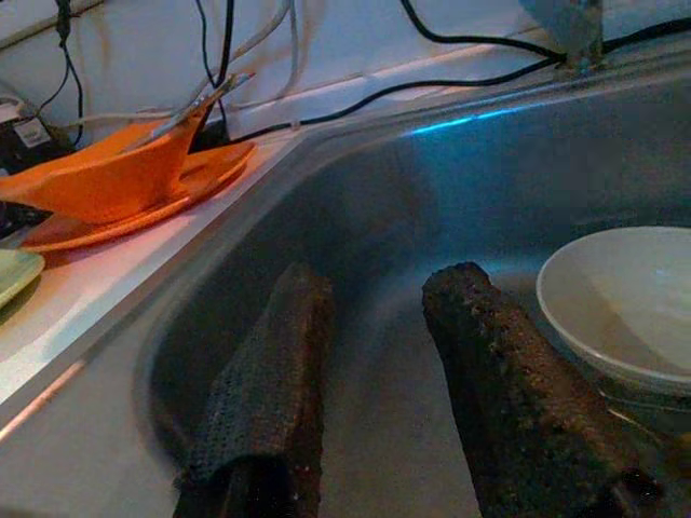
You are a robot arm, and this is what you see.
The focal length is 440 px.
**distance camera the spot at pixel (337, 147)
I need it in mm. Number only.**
394

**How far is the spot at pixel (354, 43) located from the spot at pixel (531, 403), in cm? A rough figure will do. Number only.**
45

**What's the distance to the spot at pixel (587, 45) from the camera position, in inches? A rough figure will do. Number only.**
13

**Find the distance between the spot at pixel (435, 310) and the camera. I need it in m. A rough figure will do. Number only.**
0.09

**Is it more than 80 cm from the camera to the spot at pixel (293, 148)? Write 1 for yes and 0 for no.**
0

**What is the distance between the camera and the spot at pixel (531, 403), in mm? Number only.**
60

